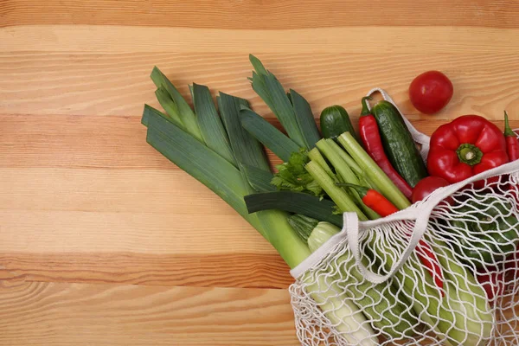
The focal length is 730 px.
1. what is distance of the tomato seen at (x=431, y=92) to the camera
92.9cm.
2. Find the depth of the green vegetable seen at (x=222, y=181).
90.3cm.
3. Which one is deeper in the image, the red chili pepper seen at (x=389, y=209) or the spot at pixel (x=179, y=52)?
The spot at pixel (x=179, y=52).
4. What's the range from the camera to the cucumber seen at (x=399, y=143)?
89.9cm.
5. So how far away from us is the red bell pepper seen at (x=465, y=148) in this picture?
87.9cm.
6. The spot at pixel (x=223, y=139) is it farther from camera than the spot at pixel (x=431, y=248)? (yes/no)
Yes.
7. I'd like the distance from the camera to the spot at pixel (x=165, y=269).
93.2cm.
8. The green vegetable seen at (x=222, y=181) and the red chili pepper seen at (x=389, y=209): distance?
21.1cm.
